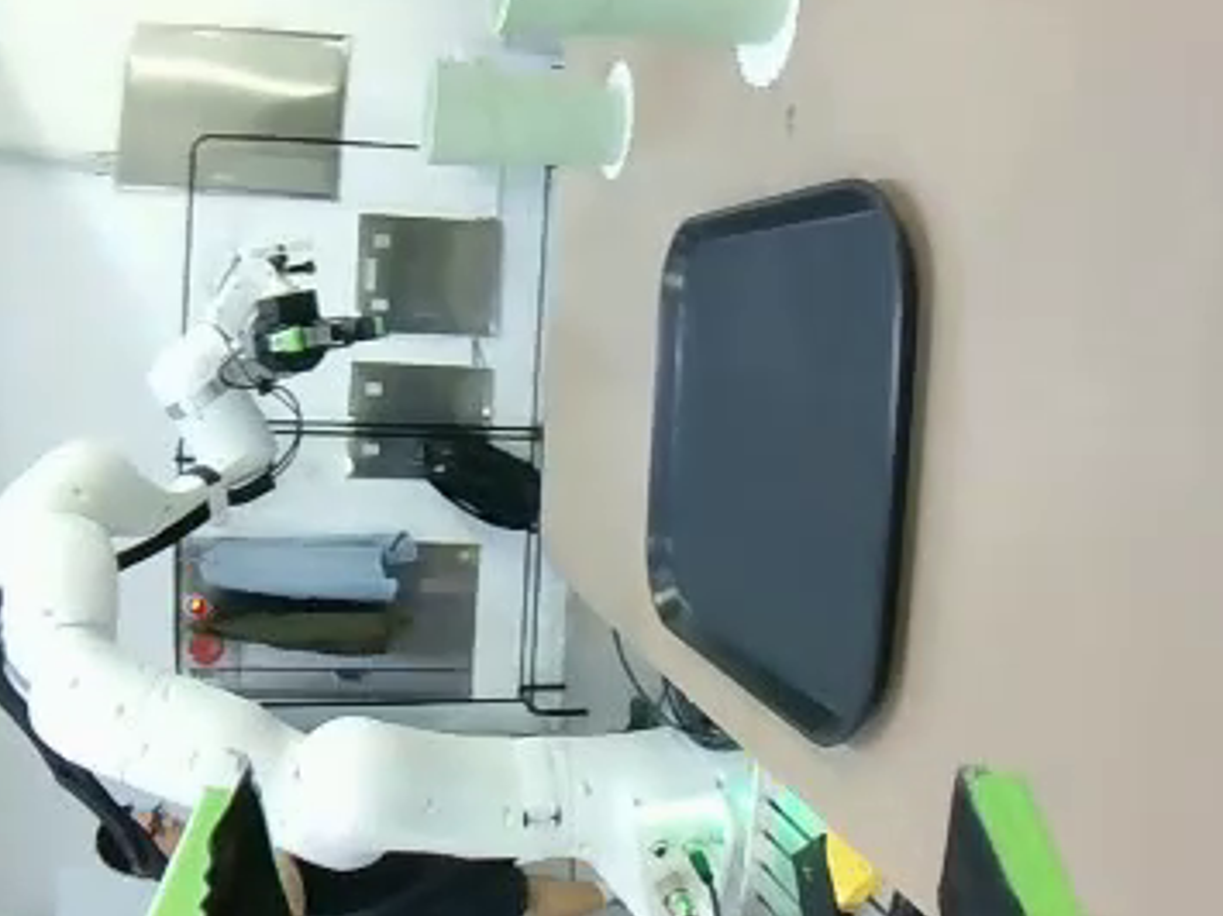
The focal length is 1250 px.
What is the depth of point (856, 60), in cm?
57.5
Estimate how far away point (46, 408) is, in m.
4.042
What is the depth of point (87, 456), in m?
1.187
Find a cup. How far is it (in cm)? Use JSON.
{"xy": [490, 115], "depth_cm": 93.6}
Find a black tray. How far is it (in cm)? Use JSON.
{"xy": [790, 290], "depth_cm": 64.3}
